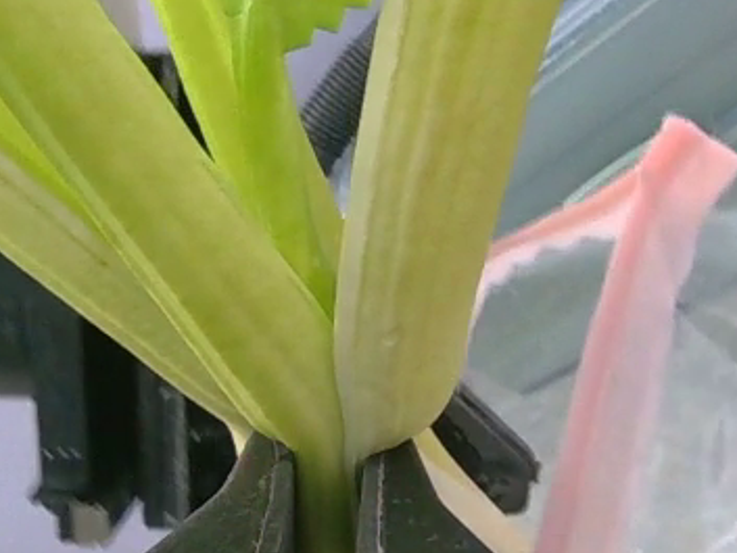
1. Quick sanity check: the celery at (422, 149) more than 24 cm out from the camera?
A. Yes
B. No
B.
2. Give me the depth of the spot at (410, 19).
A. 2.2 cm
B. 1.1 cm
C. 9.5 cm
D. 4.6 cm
C.
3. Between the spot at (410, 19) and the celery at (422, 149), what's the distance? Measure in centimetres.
1.4 cm
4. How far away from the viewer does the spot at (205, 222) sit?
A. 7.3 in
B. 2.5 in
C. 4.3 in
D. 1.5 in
C.
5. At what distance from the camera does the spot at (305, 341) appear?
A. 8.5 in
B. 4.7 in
B.
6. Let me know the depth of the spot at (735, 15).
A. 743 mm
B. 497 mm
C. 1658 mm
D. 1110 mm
B.
